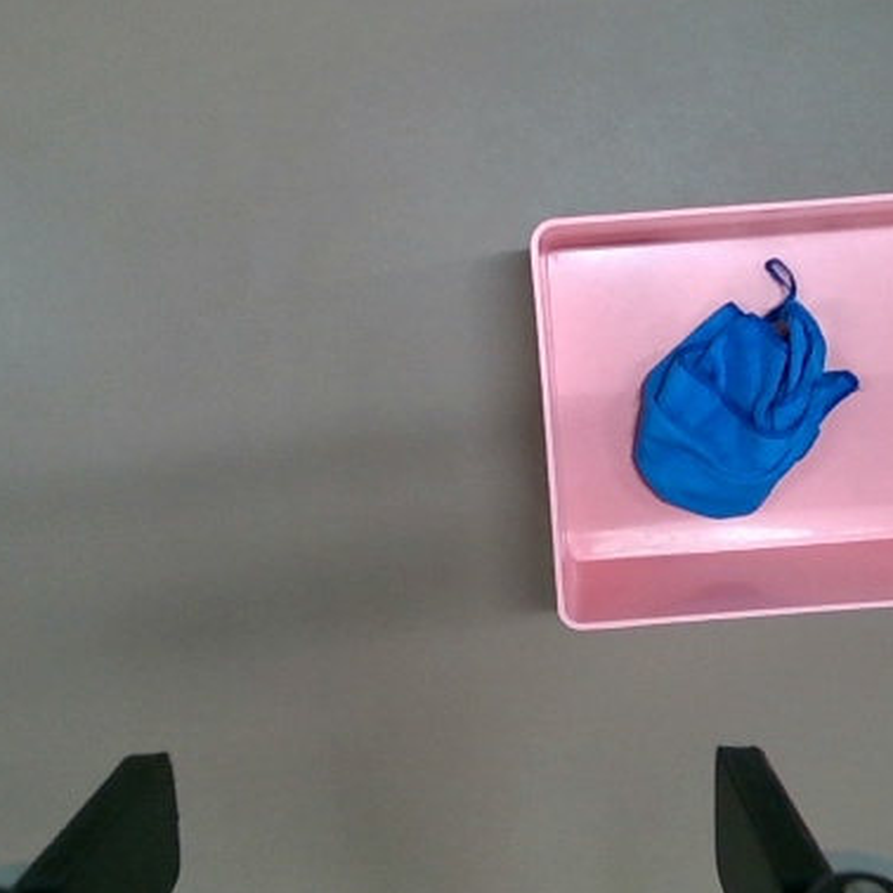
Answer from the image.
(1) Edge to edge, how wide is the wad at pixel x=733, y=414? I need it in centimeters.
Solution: Best guess: 10.9 cm.
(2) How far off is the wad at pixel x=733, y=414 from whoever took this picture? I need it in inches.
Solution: Estimated at 23.6 in.
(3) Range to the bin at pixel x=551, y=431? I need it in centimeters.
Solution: It's roughly 54.8 cm from the lens.
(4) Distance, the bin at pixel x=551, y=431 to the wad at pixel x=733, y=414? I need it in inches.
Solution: I get 5.3 in.
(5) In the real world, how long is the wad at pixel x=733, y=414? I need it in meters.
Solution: Looks like 0.153 m.
